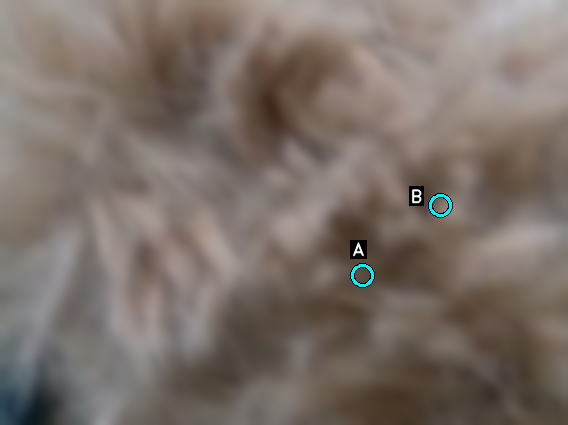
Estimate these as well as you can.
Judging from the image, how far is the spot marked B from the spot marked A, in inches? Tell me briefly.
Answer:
Roughly 0.3 inches.
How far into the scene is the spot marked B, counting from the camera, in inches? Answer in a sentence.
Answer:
The depth is 2.7 inches.
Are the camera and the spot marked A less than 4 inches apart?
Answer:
Yes
